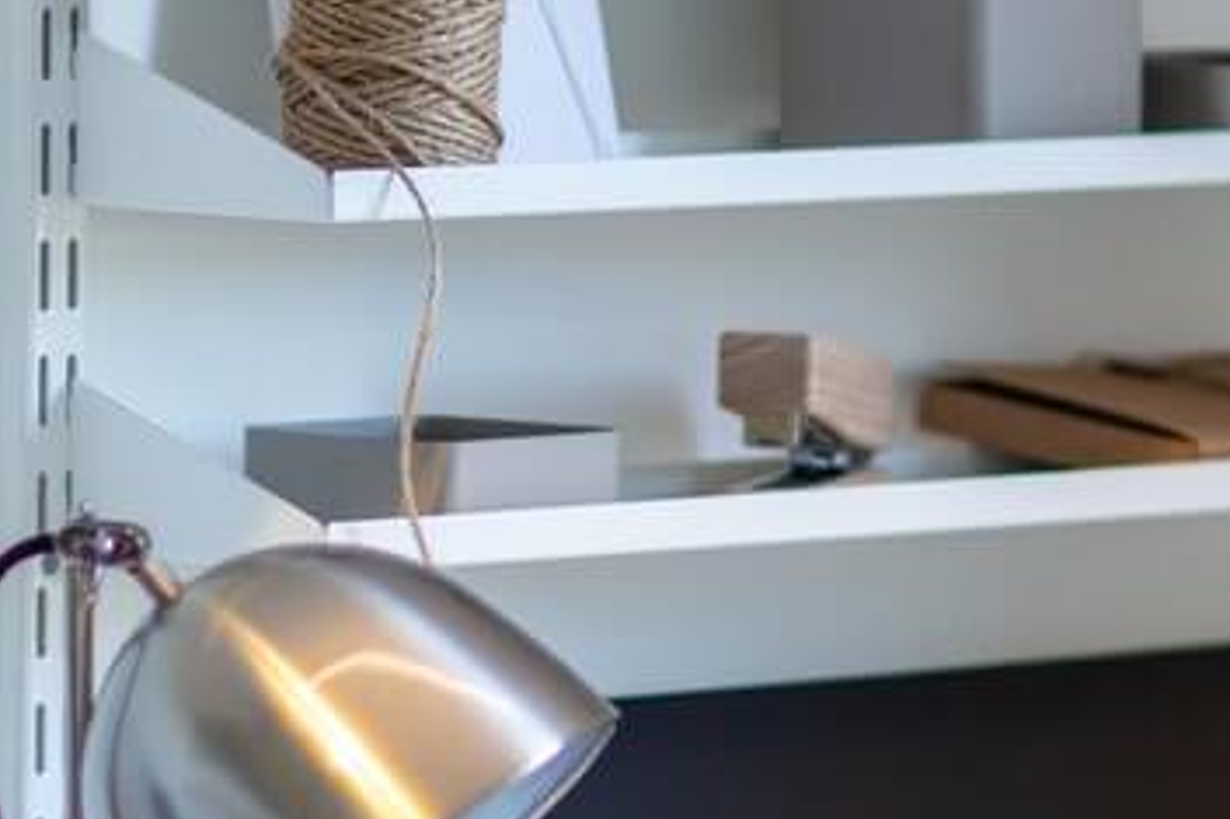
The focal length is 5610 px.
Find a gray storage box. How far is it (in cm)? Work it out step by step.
Position in the image: (440, 465)
Endpoints: (249, 465), (615, 465)
Span in pixels = 615 - 249 = 366 px
Actual span ≈ 12.3 cm
Distance = focal length * actual span / span in pixels = 5610 * 12.3 / 366 = 188.5 cm
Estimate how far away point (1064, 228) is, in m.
2.110
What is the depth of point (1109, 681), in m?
2.093
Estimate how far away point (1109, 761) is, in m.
2.075
